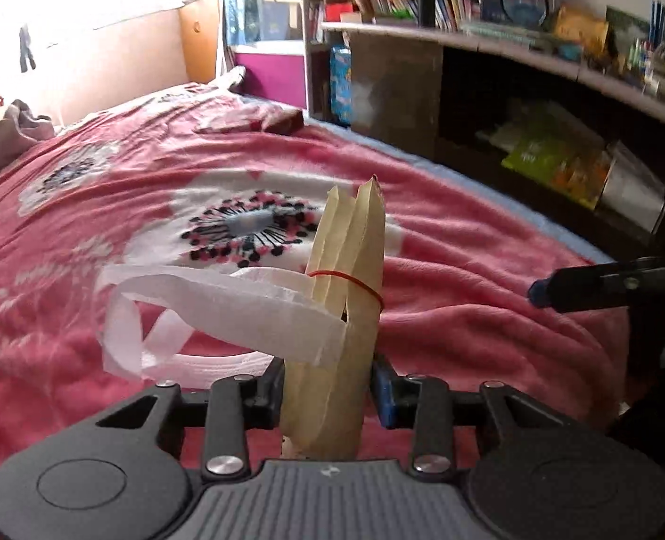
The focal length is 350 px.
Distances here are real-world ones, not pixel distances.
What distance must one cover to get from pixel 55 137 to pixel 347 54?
3.984 ft

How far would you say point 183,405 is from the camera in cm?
8.6

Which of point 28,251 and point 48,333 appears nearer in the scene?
point 48,333

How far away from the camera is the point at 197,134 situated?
1.693ft

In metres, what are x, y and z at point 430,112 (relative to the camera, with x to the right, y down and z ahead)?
(0.269, -0.431, 0.874)

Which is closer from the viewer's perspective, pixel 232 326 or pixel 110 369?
pixel 232 326

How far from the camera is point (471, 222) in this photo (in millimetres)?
296

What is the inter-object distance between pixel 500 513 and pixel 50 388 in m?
0.269

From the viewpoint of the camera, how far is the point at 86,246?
0.970 feet

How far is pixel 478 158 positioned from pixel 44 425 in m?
0.956

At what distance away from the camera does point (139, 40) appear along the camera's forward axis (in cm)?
245.8

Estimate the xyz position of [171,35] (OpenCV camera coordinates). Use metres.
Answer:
(-1.568, -2.314, 2.637)

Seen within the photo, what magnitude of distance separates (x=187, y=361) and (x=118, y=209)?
25.7 centimetres

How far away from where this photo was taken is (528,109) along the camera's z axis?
2.881 feet

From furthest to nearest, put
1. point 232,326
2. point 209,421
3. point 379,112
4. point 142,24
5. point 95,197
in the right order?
point 142,24, point 379,112, point 95,197, point 232,326, point 209,421

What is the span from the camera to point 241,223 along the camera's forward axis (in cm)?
30.3

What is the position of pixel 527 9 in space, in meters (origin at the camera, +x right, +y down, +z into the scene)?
(0.614, -0.821, 0.749)

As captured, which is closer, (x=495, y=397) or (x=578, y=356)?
(x=495, y=397)

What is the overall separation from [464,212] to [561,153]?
0.708 meters

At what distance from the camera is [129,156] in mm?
471

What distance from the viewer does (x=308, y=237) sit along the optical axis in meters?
0.292

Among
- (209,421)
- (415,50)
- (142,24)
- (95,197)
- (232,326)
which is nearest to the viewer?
(209,421)

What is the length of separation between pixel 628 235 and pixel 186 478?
34.23 inches
